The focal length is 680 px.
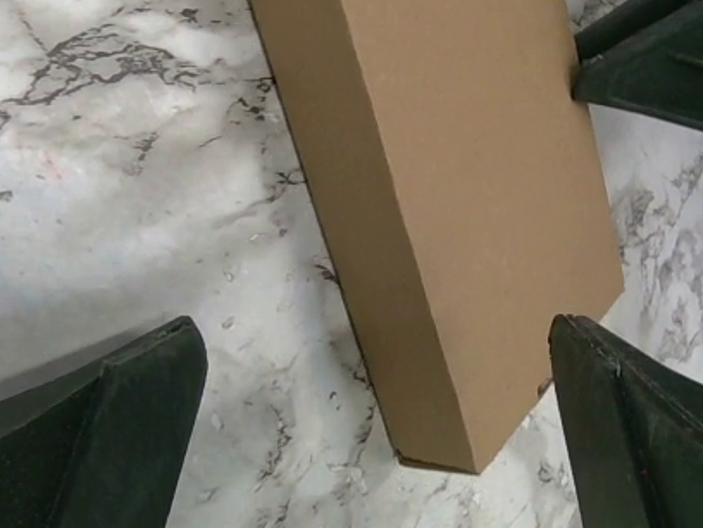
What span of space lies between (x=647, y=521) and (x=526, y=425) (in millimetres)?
192

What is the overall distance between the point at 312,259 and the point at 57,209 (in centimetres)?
7.1

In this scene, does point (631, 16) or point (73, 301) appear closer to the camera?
point (73, 301)

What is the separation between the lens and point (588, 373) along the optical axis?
4.69 inches

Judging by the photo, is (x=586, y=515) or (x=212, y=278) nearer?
(x=586, y=515)

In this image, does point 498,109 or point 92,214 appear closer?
point 92,214

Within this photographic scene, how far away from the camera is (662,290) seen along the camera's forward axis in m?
0.41

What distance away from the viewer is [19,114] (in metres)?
0.14

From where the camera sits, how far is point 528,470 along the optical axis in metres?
0.28

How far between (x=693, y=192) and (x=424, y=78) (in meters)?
0.36

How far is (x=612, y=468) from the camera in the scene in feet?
0.34

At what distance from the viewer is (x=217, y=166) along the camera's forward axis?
0.563 ft

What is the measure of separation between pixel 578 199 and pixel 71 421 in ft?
0.67

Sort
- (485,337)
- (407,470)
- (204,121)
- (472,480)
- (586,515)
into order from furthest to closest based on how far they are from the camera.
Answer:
(472,480)
(407,470)
(485,337)
(204,121)
(586,515)

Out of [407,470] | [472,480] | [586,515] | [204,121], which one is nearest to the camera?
[586,515]

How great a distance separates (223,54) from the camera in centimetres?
17.4

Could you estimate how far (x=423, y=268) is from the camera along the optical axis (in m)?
0.18

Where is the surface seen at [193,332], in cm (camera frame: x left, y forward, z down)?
(3.3, 14.5, 1.4)

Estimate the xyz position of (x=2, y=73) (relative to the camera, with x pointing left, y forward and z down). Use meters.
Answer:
(0.068, 0.136, -0.037)

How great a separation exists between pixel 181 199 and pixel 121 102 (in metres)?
0.03

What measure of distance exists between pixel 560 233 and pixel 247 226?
0.389 feet

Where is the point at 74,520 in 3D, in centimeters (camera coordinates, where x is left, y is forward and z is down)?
(3.7, 9.5, 3.5)

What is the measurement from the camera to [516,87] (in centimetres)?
21.6
